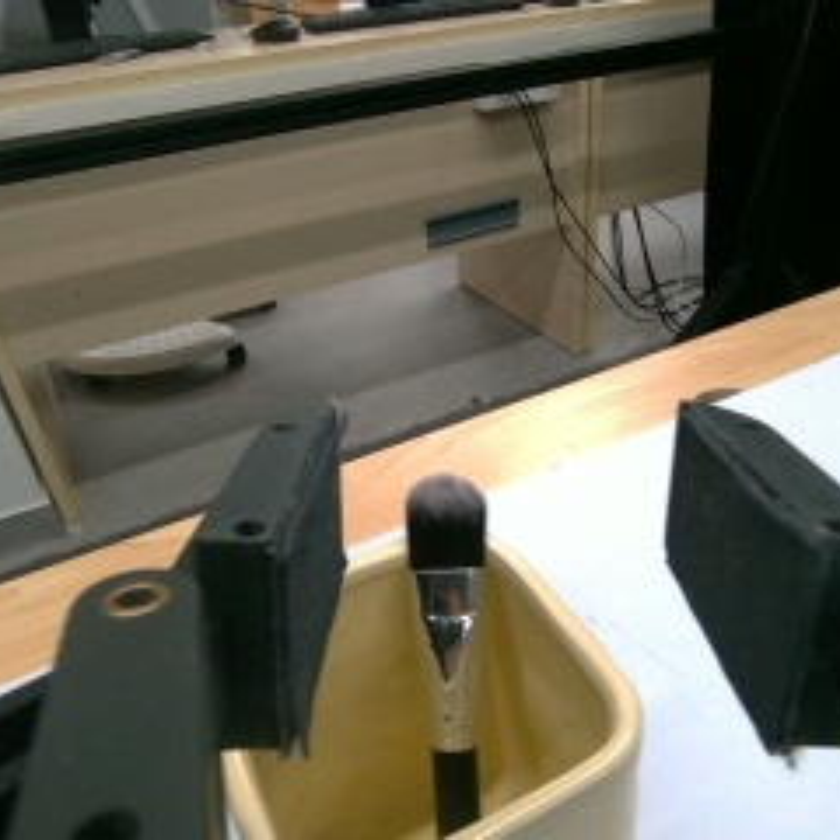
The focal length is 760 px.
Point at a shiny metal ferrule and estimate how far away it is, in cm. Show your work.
Position in the image: (449, 586)
Opposite edges: (446, 572), (454, 751)
Size in pixels = √((454 - 446)² + (751 - 572)²) = 179 px
Real size ≈ 4.7 cm
Distance = focal length · real size / size in pixels = 760 · 4.7 / 179 = 20.0 cm
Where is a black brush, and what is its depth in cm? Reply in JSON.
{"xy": [442, 505], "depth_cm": 19.3}
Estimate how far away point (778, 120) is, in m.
1.314
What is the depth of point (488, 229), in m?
1.557
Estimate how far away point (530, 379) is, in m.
1.722
